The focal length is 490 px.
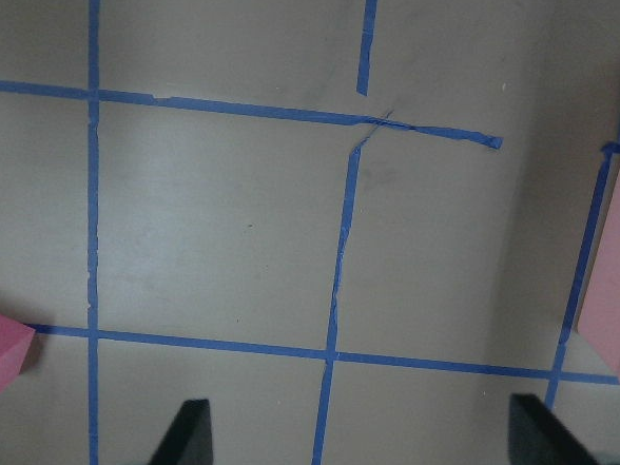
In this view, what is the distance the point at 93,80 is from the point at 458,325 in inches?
16.77

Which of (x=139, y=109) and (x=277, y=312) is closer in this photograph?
(x=139, y=109)

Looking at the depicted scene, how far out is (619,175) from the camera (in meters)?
0.453

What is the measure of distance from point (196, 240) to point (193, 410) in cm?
35.9

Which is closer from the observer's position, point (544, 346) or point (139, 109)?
point (139, 109)

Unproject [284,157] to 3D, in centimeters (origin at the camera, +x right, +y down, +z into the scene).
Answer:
(-2.4, -7.1, 46.3)

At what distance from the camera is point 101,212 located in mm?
482

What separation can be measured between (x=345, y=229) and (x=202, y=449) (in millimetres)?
354

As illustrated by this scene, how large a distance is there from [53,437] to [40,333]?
0.405ft

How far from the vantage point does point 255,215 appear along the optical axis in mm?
478

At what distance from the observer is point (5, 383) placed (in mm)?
497

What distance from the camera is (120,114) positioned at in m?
0.459

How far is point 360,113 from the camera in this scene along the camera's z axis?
0.451m

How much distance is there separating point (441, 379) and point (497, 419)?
80 mm

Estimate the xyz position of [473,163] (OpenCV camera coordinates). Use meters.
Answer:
(0.156, -0.065, 0.459)

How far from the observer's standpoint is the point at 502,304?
492 mm

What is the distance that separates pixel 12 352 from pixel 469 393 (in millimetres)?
466

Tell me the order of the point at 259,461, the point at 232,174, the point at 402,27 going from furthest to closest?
the point at 259,461, the point at 232,174, the point at 402,27

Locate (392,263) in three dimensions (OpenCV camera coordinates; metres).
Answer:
(0.083, 0.031, 0.485)

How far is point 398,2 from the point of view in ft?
1.401

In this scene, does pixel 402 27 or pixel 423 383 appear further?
pixel 423 383

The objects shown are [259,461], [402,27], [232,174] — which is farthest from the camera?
[259,461]

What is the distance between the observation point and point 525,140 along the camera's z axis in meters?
0.452
